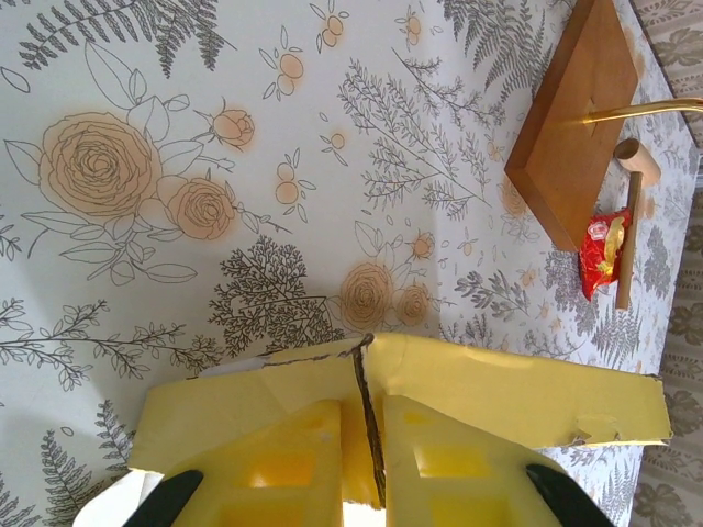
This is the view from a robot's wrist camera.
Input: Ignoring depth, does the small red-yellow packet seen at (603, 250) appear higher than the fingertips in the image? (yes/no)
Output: Yes.
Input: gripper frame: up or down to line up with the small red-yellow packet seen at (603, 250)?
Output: It's down.
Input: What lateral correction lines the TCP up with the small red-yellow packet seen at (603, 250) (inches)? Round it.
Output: 9 inches to the right, approximately.
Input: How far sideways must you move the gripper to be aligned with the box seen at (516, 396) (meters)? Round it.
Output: Just about 0.05 meters to the right.
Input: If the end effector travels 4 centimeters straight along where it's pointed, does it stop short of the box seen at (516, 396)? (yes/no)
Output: no
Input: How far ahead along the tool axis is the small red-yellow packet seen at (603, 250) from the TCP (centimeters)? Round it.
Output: 31 centimeters ahead.
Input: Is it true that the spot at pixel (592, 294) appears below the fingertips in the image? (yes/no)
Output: No.
